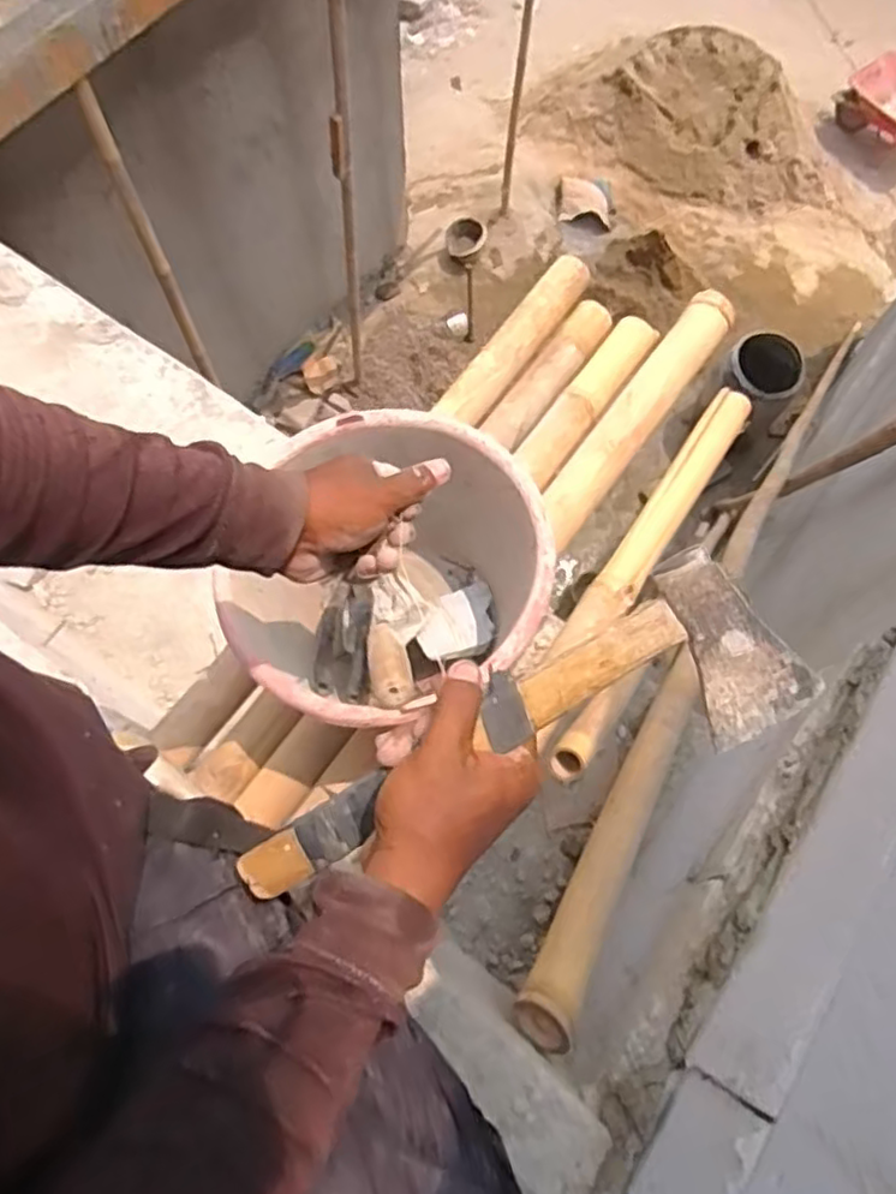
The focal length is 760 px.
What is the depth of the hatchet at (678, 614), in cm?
41.7
